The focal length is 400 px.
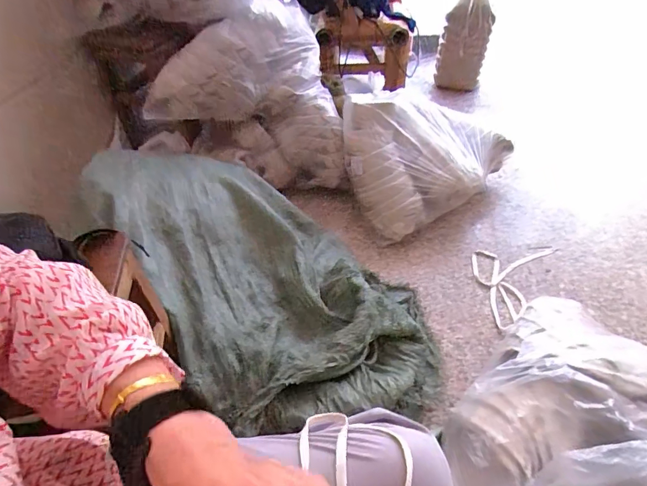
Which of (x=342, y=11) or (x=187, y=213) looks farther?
(x=342, y=11)

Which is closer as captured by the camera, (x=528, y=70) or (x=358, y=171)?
(x=358, y=171)

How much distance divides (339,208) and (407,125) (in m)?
0.31

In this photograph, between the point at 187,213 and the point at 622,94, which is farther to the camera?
the point at 622,94

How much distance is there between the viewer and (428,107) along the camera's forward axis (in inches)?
48.12

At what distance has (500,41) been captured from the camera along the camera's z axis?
1.55m

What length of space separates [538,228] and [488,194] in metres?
0.18

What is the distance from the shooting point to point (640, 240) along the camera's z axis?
1.06 m

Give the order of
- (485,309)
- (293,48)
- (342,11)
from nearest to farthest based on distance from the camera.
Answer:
(485,309) < (293,48) < (342,11)

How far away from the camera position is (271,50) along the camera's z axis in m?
1.02

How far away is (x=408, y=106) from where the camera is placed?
1.22 metres

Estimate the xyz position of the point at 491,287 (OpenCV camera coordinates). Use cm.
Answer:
(41.5, 11.0, 99.2)

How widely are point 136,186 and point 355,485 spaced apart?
2.431 ft

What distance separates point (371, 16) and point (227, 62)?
73.9cm

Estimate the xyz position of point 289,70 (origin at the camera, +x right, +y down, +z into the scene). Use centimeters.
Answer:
(-9.2, -47.0, 109.4)

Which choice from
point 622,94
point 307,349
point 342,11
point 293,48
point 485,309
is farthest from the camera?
point 622,94

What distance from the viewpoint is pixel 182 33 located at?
39.61 inches

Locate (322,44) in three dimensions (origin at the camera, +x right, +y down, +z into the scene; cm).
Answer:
(-0.5, -71.6, 145.2)

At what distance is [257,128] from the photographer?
3.667ft

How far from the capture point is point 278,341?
843 millimetres

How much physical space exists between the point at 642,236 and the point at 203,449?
1.24m

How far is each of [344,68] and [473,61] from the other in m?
0.53

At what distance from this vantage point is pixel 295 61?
1.11 meters
